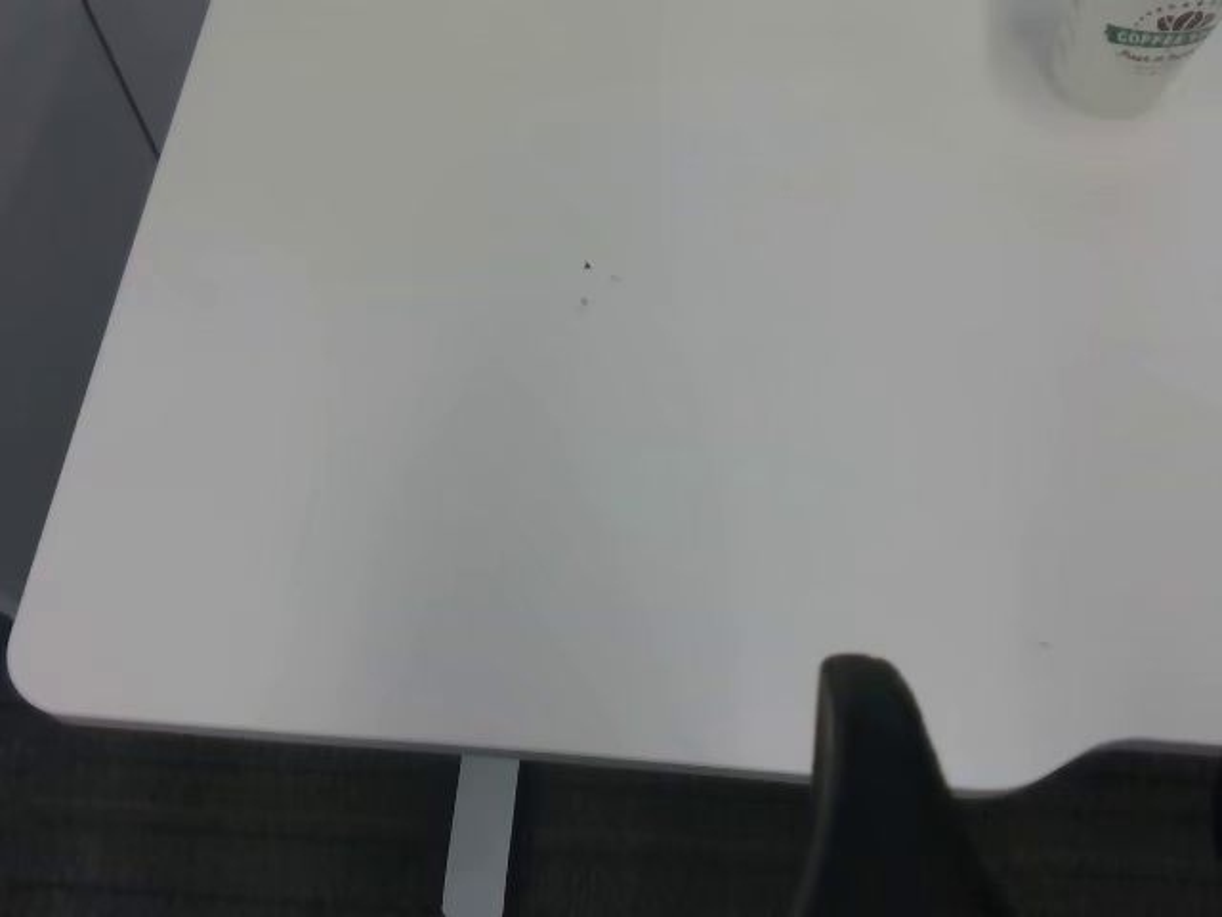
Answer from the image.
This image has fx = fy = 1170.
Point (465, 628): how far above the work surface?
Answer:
0.0 cm.
